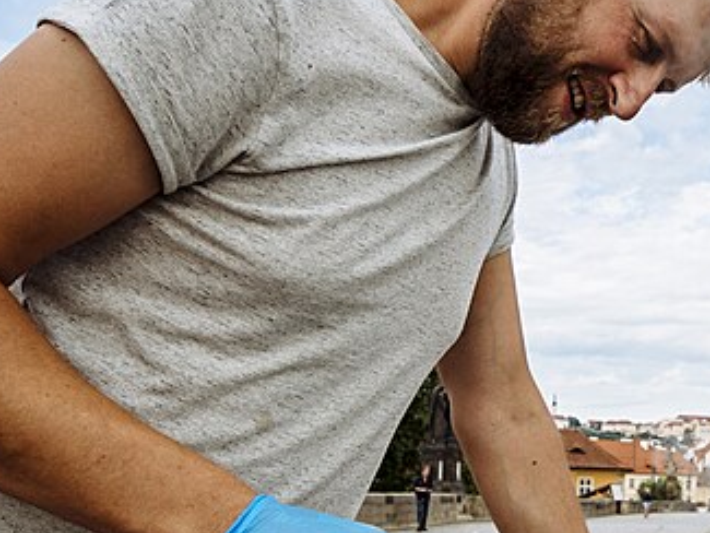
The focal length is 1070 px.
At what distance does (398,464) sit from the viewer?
43173 millimetres

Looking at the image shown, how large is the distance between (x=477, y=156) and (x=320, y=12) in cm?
31

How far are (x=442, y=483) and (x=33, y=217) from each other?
39.1 m

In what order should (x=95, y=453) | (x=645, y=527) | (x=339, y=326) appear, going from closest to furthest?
(x=95, y=453)
(x=339, y=326)
(x=645, y=527)

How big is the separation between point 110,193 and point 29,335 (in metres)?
0.16

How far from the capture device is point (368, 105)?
1.32 m

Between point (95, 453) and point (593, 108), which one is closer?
point (95, 453)

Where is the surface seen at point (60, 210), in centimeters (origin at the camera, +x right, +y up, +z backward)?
(-27, 5, -114)

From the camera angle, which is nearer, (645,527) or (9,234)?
(9,234)

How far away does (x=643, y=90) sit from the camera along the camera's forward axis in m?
1.46

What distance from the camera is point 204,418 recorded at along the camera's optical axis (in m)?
1.27

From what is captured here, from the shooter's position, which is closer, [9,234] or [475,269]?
[9,234]

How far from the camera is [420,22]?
1.45 meters

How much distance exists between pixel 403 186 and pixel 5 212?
17.3 inches

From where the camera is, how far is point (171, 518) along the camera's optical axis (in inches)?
42.7

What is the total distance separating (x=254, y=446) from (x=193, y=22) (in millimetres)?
473

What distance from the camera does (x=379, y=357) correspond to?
1390mm

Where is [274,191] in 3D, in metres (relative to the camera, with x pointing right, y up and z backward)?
(-0.08, 0.08, -1.26)

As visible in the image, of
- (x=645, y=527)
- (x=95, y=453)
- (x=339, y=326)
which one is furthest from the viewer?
(x=645, y=527)

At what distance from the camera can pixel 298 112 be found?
4.16 ft

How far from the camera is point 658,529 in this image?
29728 mm

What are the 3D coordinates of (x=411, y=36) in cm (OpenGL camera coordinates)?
(8, 29, -138)

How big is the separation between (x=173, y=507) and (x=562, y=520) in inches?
37.1
